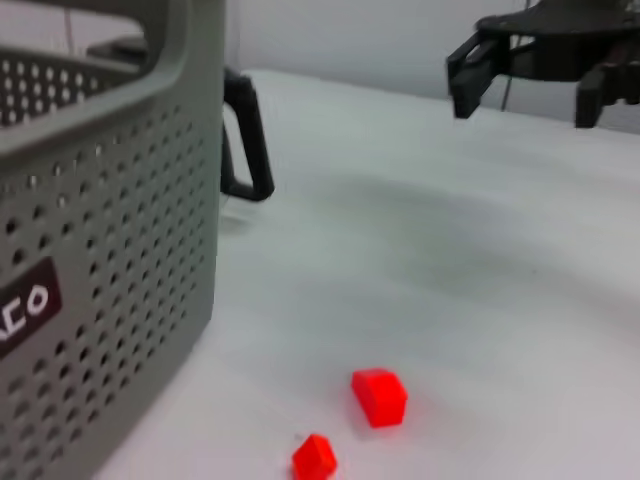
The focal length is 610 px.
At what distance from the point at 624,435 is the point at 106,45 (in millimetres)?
394

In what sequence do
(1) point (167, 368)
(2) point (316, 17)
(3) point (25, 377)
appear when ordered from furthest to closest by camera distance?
(2) point (316, 17), (1) point (167, 368), (3) point (25, 377)

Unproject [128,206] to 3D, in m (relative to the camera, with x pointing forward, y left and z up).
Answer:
(0.223, 0.067, 0.014)

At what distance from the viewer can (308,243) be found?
449mm

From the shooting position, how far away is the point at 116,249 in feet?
0.73

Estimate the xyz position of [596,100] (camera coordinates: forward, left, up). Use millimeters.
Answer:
(265, -122, 62)

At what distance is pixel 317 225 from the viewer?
47.6 centimetres

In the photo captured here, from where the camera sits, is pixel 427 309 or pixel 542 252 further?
pixel 542 252

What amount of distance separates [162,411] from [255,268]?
14.1 centimetres

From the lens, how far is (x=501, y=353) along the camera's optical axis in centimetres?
35.2

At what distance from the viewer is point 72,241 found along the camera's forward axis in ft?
0.65

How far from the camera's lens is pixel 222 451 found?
274mm

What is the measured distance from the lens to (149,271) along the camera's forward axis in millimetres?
249

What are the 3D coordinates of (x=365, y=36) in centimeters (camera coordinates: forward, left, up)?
(86.2, -7.3, 29.3)

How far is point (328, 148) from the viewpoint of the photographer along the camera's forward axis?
63.2cm

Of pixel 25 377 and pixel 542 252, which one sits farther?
pixel 542 252

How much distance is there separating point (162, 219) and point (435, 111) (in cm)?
59.7

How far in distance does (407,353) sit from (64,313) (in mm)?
202

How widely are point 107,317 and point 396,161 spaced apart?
0.43m

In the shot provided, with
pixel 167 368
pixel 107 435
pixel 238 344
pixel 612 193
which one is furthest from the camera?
pixel 612 193

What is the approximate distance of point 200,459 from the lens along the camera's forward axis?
26.9 cm

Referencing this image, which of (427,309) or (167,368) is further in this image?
(427,309)

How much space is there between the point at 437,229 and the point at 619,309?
0.14m
